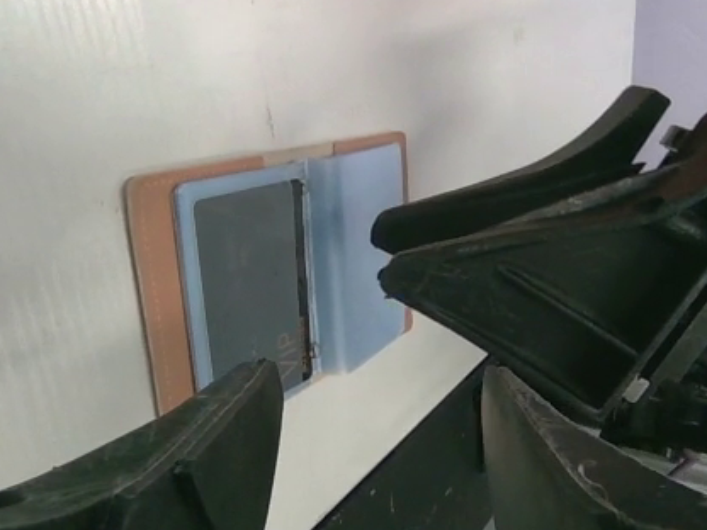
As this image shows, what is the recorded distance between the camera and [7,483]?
0.19 metres

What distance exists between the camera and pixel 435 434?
1.334 ft

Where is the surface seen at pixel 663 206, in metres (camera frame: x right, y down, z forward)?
(0.090, -0.017, 0.187)

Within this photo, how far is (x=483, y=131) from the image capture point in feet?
1.32

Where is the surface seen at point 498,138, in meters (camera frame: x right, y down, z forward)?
(0.093, -0.080, 0.423)

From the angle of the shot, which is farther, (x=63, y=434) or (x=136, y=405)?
(x=136, y=405)

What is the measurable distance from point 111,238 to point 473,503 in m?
0.35

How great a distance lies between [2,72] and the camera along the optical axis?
0.18 m

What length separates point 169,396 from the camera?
0.23m

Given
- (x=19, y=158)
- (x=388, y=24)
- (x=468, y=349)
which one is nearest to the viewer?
(x=19, y=158)

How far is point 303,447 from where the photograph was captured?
302 millimetres

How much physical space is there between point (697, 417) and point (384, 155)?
27.9 cm

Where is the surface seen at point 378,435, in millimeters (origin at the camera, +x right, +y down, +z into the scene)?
(13, 92, 353)

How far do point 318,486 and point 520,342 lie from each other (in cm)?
15.0

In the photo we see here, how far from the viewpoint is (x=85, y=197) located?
7.93 inches

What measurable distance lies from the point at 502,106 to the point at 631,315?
247 millimetres

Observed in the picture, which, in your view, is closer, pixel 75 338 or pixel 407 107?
pixel 75 338

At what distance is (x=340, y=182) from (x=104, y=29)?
0.368 feet

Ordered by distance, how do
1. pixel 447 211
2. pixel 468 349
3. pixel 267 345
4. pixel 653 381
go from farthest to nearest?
1. pixel 468 349
2. pixel 267 345
3. pixel 447 211
4. pixel 653 381

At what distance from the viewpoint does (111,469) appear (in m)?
0.09

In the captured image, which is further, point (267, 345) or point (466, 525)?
point (466, 525)

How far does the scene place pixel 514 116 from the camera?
439mm

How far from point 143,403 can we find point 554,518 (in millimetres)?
182
